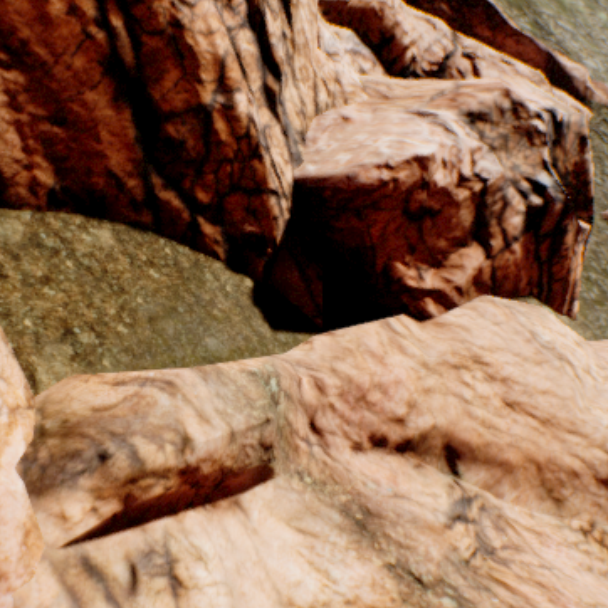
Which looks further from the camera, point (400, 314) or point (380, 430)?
point (400, 314)

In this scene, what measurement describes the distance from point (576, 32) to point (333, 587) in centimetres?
5463

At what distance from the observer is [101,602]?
8.38 metres

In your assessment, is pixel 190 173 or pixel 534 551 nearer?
pixel 534 551

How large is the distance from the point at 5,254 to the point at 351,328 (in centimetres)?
1050

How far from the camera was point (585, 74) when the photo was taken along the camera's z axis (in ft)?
137

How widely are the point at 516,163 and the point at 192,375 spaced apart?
15504mm

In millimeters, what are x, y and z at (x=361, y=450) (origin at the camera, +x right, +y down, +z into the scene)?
(1468, 4015, 14896)

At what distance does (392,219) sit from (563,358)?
7.22m

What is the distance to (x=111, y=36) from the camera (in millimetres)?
14576

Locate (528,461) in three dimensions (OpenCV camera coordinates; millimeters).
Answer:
(6243, 4527, 16417)

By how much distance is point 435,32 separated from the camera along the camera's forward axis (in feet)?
99.9

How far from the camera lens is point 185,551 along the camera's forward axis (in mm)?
10138

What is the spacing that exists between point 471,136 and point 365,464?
42.7ft

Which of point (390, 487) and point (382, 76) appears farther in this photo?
point (382, 76)

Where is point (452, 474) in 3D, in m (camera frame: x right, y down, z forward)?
(4.01, 4.79, 15.67)

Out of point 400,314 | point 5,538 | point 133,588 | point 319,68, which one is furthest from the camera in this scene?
point 319,68

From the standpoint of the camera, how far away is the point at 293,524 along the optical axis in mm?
12183

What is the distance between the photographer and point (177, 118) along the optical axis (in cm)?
1567

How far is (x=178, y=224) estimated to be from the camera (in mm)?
16135

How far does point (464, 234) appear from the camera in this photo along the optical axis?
20014 millimetres

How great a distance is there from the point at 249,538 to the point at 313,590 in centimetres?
163

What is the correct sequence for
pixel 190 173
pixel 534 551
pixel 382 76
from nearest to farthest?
1. pixel 534 551
2. pixel 190 173
3. pixel 382 76
